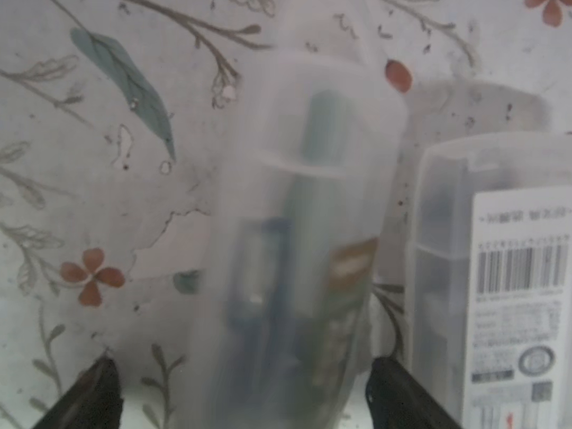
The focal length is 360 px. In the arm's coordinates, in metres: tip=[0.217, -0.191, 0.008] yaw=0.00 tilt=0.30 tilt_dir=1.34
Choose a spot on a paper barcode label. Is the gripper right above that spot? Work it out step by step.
Paper barcode label: at (523, 254)
Where the gripper would land: (253, 364)
Offset right in the picture ≈ 0.061 m
Offset up in the picture ≈ 0.034 m
Picture right, in the arm's axes = (cos(yaw), sin(yaw)) = (cos(0.00), sin(0.00)) = (1.000, 0.000)
Picture up, in the arm's axes = (-sin(yaw), cos(yaw)) = (0.000, 1.000)
Move = offset right * picture right + offset up * picture up = 0.061 * (1.000, 0.000) + 0.034 * (0.000, 1.000) = (0.061, 0.034) m
Target = tip + move = (0.217, -0.191) + (0.061, 0.034) = (0.278, -0.157) m
Distance to move = sqrt(0.061^2 + 0.034^2) = 0.070 m
Lined up (within 0.02 m)? 0.070 >= 0.02, so no
